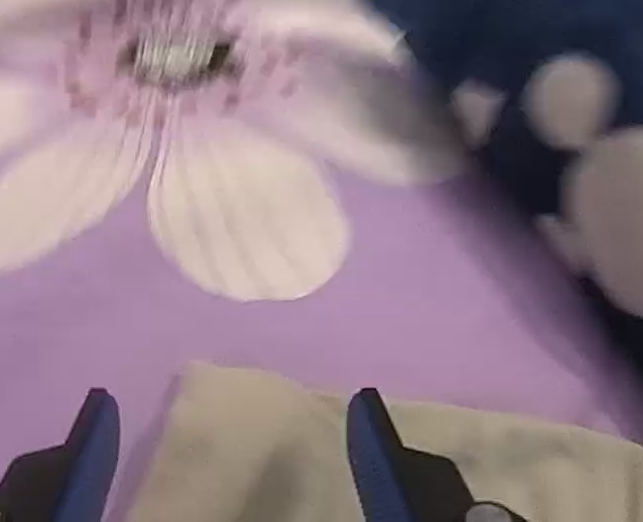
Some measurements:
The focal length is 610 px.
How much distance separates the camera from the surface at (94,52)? 22.7cm.
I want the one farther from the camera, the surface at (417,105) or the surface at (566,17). The surface at (417,105).
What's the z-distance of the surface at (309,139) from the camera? 21.7cm.
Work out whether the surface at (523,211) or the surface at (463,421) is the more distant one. The surface at (523,211).
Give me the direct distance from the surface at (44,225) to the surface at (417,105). 15.3cm.
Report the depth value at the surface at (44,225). 17.6cm.
